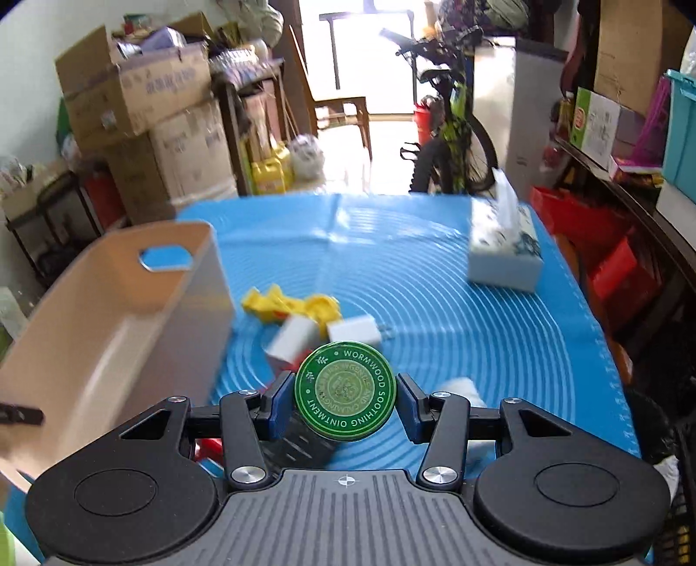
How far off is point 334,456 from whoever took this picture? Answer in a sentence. I'd estimate 24.1cm.
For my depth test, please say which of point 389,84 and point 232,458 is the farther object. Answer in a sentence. It's point 389,84.
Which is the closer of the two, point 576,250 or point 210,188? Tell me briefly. Closer: point 576,250
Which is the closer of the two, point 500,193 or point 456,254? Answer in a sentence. It looks like point 500,193 is nearer.
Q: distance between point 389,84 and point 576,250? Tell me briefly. Just about 272.5cm.
